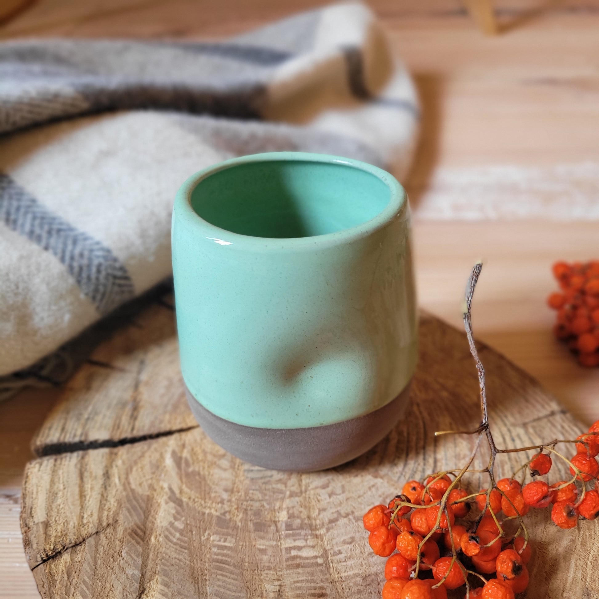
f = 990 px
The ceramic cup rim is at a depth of 31.6 centimeters.
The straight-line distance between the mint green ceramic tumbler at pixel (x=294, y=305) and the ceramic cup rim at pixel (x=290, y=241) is 2.1 centimeters.
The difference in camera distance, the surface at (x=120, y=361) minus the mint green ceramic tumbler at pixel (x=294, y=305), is 11.6 centimeters.
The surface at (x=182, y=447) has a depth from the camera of 38.7 centimeters.
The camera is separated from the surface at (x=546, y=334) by 46.8 centimeters.
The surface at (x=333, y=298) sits 32.3 centimeters from the camera.
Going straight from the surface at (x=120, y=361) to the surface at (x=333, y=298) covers 14.9 centimeters.
